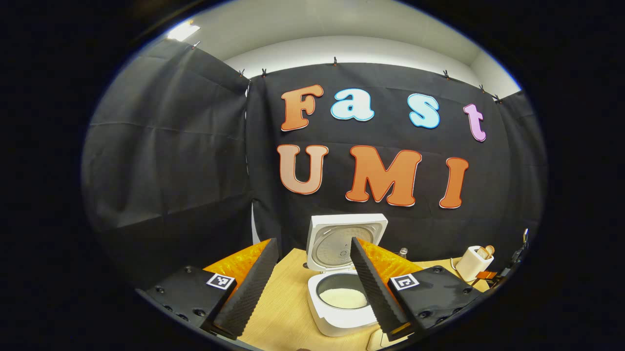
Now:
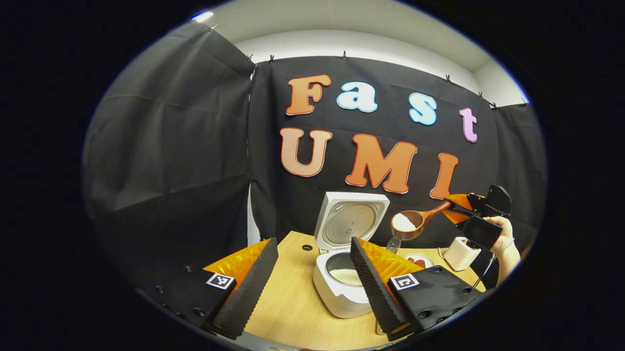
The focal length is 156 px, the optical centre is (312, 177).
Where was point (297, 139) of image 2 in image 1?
[294, 156]
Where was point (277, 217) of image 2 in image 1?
[282, 235]
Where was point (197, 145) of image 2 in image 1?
[194, 167]
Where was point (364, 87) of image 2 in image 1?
[359, 94]
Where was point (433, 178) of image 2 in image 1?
[442, 186]
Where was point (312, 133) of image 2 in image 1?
[308, 149]
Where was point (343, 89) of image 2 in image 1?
[336, 99]
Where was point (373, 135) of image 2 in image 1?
[372, 145]
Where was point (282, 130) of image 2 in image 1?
[279, 148]
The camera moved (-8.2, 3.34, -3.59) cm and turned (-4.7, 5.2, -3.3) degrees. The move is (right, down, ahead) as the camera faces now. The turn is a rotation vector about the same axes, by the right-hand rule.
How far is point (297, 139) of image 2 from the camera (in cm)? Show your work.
In image 1: (294, 156)
Lens distortion: too large to triangulate
Depth by eye ~ 87.9 cm
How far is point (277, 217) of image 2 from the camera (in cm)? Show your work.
In image 1: (282, 235)
Lens distortion: too large to triangulate
Depth by eye ~ 109.9 cm
